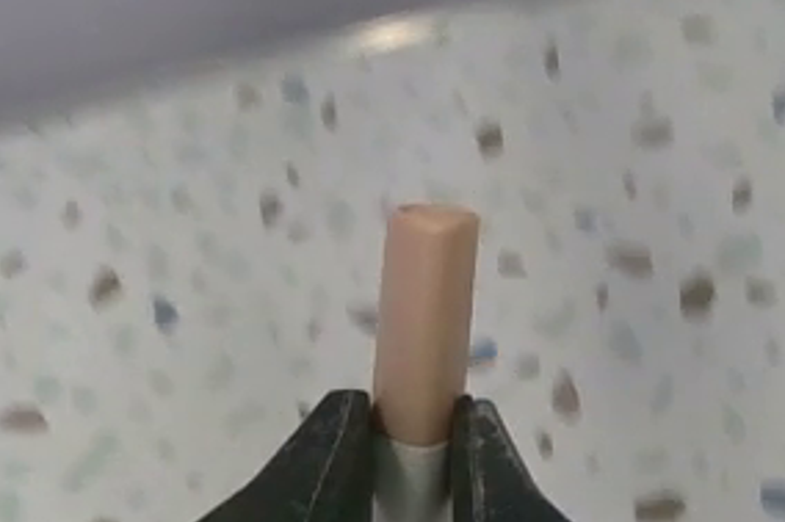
- the tan eraser end-to-end length: 3.1 centimetres
- the tan eraser z distance from camera: 14.1 centimetres
- required jaw opening for the tan eraser: 1.2 centimetres
